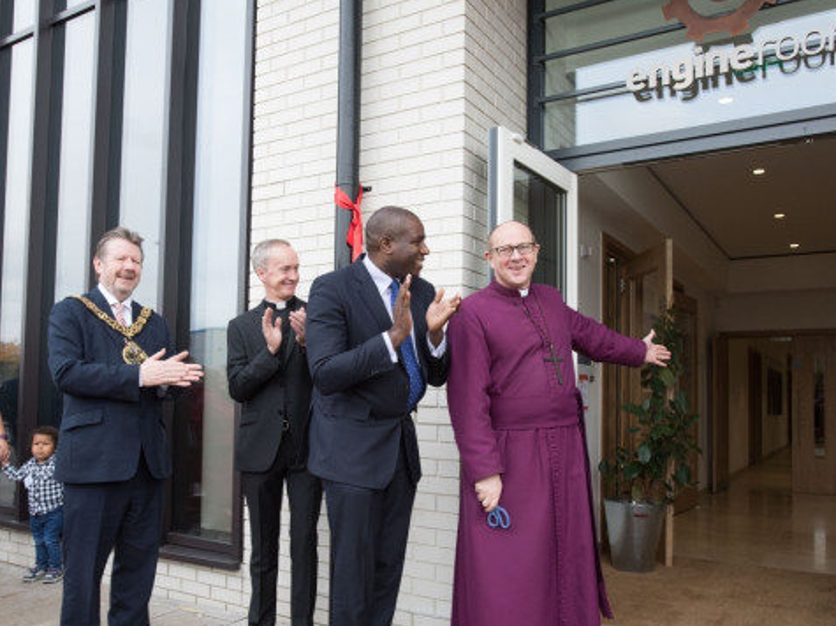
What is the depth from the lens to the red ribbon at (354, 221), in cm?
362.9
